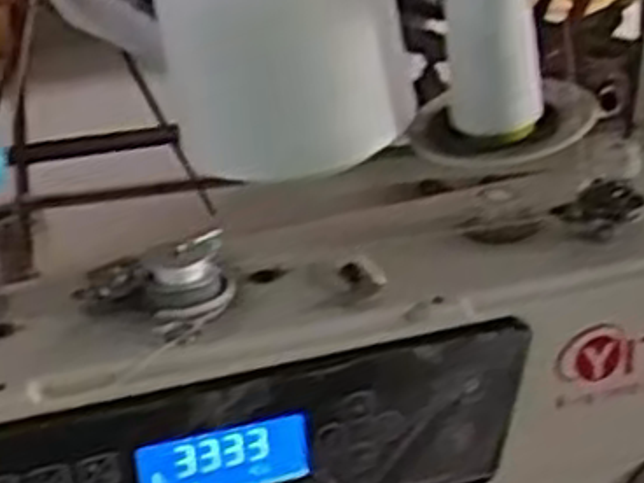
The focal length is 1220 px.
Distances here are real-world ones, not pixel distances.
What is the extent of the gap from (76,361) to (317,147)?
39.0 cm

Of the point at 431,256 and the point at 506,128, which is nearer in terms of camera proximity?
the point at 431,256

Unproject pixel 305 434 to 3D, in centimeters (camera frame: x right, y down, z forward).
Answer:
(-0.5, 6.3, 39.7)

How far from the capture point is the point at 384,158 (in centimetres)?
77.1

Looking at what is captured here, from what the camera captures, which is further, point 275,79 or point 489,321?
point 275,79

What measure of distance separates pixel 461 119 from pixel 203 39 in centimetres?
16.2

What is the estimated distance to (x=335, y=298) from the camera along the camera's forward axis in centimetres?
41.0

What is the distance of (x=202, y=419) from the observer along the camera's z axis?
1.244ft

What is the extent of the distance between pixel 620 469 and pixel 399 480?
8.7 centimetres

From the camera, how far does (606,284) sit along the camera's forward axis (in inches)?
16.45

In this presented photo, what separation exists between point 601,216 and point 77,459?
0.646 ft

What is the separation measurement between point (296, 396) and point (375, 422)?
2.9 centimetres

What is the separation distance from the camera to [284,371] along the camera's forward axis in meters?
0.392

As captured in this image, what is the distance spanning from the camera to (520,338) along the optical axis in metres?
0.412

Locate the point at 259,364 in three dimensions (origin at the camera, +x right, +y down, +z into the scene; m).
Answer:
(-0.020, 0.039, 0.388)

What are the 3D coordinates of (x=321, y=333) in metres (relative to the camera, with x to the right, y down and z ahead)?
(0.000, 0.030, 0.397)

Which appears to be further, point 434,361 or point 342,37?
point 342,37

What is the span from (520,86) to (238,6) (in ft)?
0.569

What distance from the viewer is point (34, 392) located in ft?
1.209

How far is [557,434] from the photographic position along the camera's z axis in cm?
43.0

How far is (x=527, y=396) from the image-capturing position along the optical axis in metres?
0.425
